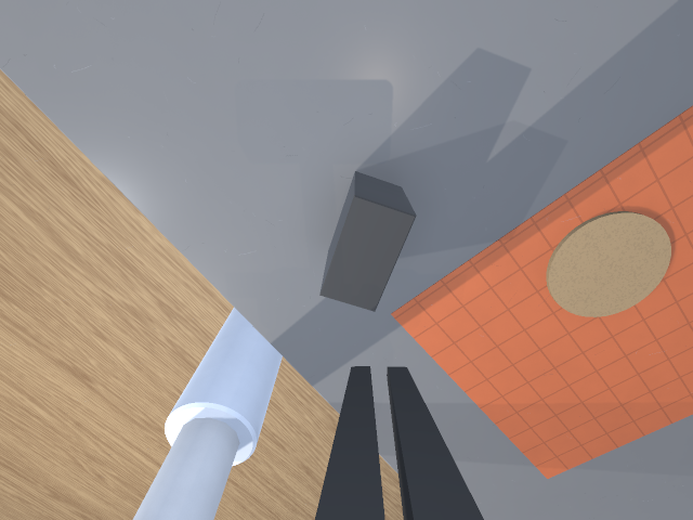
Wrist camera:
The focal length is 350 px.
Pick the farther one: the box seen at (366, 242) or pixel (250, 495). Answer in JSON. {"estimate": "pixel (250, 495)"}
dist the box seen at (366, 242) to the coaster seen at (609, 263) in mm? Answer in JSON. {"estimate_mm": 206}
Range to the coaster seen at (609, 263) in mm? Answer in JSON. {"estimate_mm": 271}
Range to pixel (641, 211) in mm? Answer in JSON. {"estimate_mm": 258}
